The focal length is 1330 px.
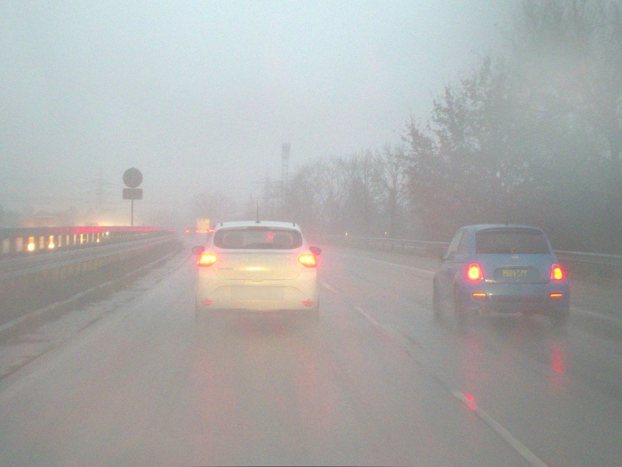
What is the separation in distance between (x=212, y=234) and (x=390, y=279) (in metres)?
2.63

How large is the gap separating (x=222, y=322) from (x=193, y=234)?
117cm

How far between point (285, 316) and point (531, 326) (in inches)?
134

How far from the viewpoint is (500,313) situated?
59.0 ft

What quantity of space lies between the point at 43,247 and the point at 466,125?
37.4ft

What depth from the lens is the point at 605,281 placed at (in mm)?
17928

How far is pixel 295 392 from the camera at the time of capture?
16980 millimetres

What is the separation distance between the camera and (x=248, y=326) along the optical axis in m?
17.0

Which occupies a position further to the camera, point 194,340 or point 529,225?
point 529,225

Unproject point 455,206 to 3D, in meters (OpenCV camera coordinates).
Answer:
(1.95, -0.36, 18.07)

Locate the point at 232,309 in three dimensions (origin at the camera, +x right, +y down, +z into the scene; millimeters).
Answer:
(-1004, 972, 17060)

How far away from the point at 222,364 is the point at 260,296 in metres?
0.99

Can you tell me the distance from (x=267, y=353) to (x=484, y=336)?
304cm

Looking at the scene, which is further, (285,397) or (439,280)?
(439,280)

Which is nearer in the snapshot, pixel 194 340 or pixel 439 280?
pixel 194 340

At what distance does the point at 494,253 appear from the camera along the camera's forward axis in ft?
59.1

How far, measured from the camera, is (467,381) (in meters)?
17.9

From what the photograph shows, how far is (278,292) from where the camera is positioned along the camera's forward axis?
1702 centimetres

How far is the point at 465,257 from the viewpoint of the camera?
18.1m

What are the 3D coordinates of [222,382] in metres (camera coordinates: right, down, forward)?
(-1.12, 1.90, 17.02)

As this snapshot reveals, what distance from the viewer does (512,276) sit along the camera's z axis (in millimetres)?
17974
